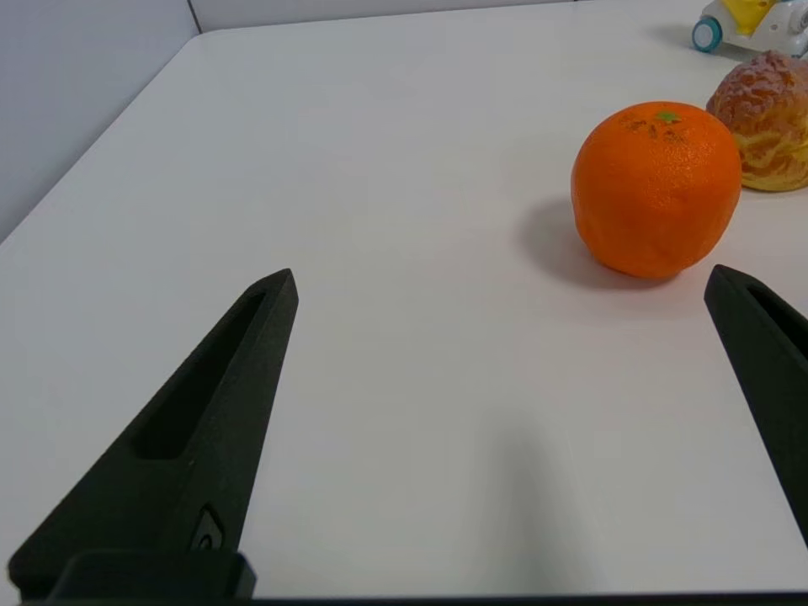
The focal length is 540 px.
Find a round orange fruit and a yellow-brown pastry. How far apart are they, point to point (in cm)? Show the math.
Round orange fruit: pixel (656, 171), depth ≈ 21.5 cm
Yellow-brown pastry: pixel (775, 103), depth ≈ 28.2 cm
Difference in the image plane ≈ 10.1 cm
Depth difference = 28.2 - 21.5 = 6.7 cm
Total distance = √(difference in the image plane² + depth difference²) = √(10.1² + 6.7²) = 12.1 cm
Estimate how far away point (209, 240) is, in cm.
31.4
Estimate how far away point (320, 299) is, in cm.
27.0
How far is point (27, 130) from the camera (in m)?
0.363
